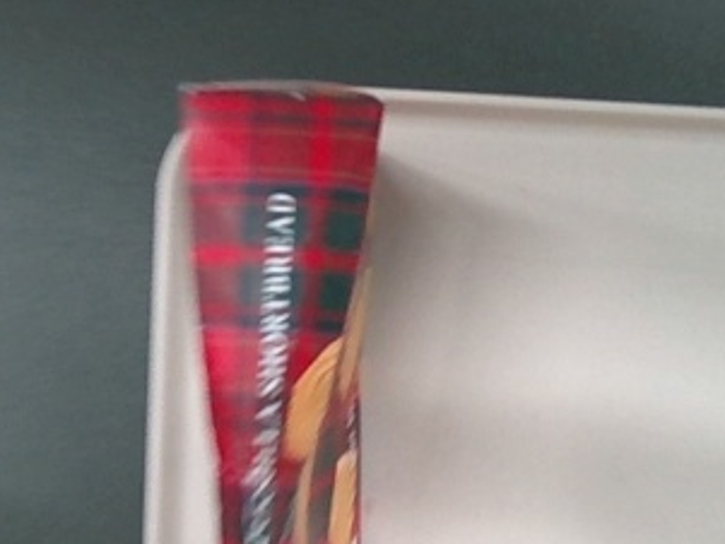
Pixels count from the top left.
Query: From the camera's point of view, is point (422, 533) or the red cookie box near (287, 480) farther away? Reply in plain English.
Result: Of the red cookie box near (287, 480) and point (422, 533), the one with the larger depth is point (422, 533).
Query: How far back from the lens is point (639, 126) in m? A rough figure will do. Reply in plain English.
Result: The camera sees point (639, 126) at a depth of 0.30 m.
Query: Estimate, in the real 3D scene, the distance from point (422, 533) to the red cookie box near (287, 480). Give it in m. A rough figure will do. Reply in plain English.
Result: Measured in 3D, the distance from point (422, 533) to the red cookie box near (287, 480) is 0.12 m.
Query: Say which is nearer to the lens: point (128, 95) or point (246, 104). Reply in plain English.
Result: In the depth comparison of point (128, 95) and point (246, 104), the closer one is point (246, 104).
Query: Would you say point (709, 150) sits under 0.5 m away from the camera? (Y/N)
Result: Y
Query: What depth does the camera see point (485, 444) at in m? A rough figure will do. Reply in plain English.
Result: The photo places point (485, 444) at a depth of 0.30 m.
Query: depth of point (283, 246)
Give it in m. A rough figure will do. Reply in plain English.
Result: In camera coordinates, point (283, 246) has a depth of 0.18 m.
